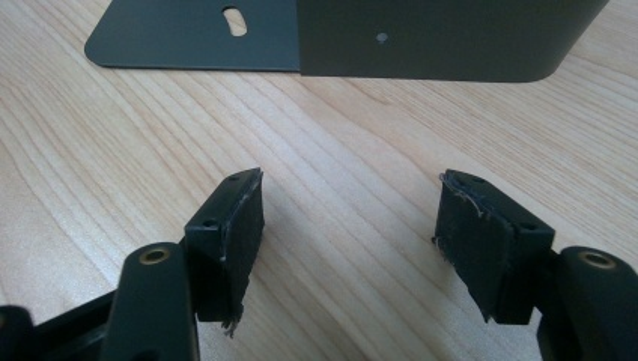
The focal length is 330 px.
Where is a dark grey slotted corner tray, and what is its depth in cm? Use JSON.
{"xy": [474, 41], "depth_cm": 12.5}
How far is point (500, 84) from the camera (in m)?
0.141
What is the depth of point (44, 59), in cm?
15.0
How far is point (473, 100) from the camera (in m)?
0.137
